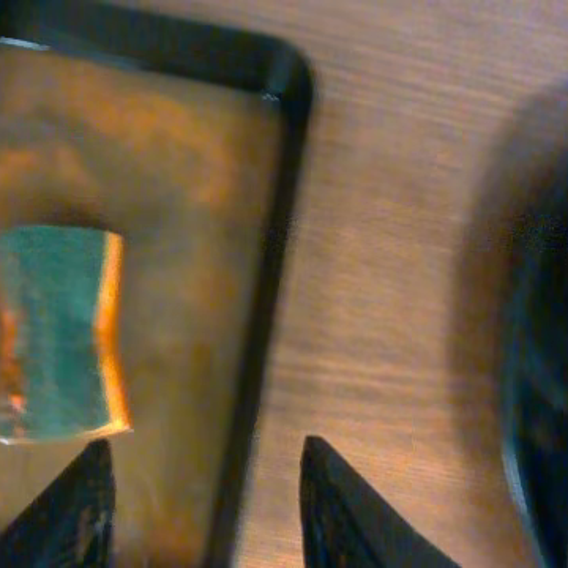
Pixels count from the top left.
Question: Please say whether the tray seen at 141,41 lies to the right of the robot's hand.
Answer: no

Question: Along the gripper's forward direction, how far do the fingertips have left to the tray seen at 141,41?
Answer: approximately 21 cm

